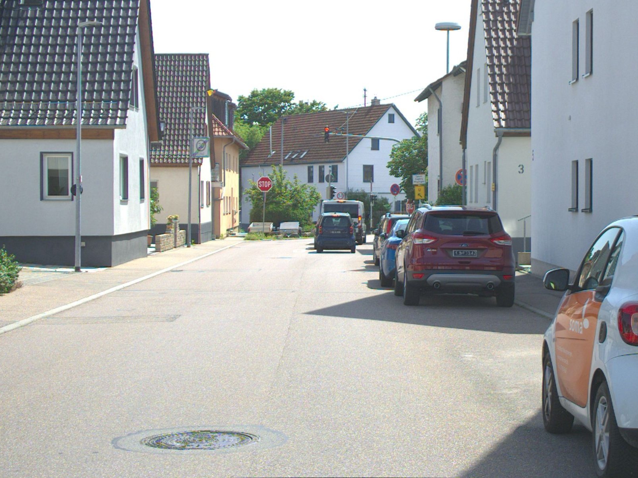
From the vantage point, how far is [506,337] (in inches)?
671

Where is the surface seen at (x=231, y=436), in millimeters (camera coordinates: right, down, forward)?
(-598, 1339, 9337)

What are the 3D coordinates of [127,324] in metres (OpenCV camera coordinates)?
(-2.64, 1.18, 18.89)

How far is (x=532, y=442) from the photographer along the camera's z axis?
921cm

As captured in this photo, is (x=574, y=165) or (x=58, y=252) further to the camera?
(x=58, y=252)

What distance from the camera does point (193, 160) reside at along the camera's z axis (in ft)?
218

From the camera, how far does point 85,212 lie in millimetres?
38171

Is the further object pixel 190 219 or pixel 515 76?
pixel 190 219

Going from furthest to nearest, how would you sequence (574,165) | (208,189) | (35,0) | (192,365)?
(208,189), (35,0), (574,165), (192,365)

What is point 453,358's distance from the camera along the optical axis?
14.4m

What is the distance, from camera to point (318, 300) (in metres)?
23.9

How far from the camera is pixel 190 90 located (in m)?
69.0

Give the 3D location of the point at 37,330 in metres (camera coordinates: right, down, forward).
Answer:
(-3.71, 1.20, 18.07)

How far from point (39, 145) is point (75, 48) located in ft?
10.9

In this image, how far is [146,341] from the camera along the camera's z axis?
16.2 meters

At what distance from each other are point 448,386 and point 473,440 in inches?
112

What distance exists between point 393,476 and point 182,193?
59140 mm

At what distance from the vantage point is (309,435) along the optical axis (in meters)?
9.36

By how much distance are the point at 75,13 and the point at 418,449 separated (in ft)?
110

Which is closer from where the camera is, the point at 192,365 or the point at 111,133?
the point at 192,365

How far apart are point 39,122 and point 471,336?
23.3 metres

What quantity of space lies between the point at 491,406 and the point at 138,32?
3073cm

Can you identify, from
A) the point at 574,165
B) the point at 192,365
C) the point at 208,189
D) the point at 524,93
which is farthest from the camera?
the point at 208,189
